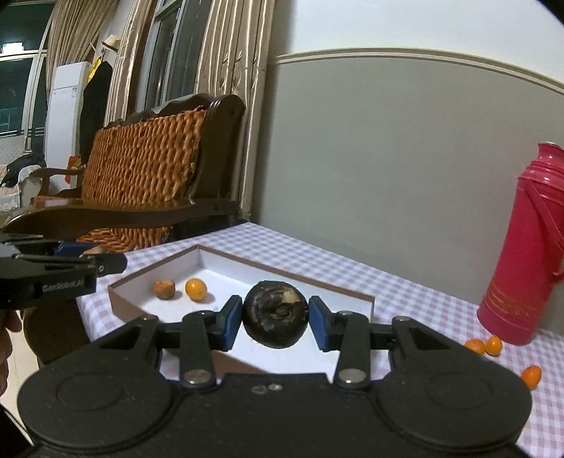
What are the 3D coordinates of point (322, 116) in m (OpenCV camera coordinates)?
(0.127, -0.333, 0.660)

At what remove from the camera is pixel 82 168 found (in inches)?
68.88

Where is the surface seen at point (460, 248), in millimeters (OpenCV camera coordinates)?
(418, 25, 488)

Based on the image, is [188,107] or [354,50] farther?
[188,107]

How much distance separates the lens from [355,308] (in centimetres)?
37.8

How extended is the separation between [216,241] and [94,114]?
1996 mm

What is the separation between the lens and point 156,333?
0.08m

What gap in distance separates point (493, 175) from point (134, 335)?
640mm

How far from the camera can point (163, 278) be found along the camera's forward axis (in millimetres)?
397

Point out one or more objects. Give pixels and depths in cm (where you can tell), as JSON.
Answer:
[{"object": "small orange fruit", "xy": [196, 289], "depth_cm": 37.0}, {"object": "dark round fruit", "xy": [275, 323], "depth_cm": 12.3}, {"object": "red thermos", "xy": [518, 268]}, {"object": "woven-back wooden chair", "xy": [148, 183], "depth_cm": 85.5}]

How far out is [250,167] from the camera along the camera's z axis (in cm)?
79.6

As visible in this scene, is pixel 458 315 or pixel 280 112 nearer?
pixel 458 315

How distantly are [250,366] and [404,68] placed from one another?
2.238 ft

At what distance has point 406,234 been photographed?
0.57 m

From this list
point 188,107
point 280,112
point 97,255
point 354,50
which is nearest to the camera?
point 97,255

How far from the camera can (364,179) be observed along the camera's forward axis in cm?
62.1

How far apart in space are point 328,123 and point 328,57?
0.20m

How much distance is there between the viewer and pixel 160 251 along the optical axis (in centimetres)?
53.5
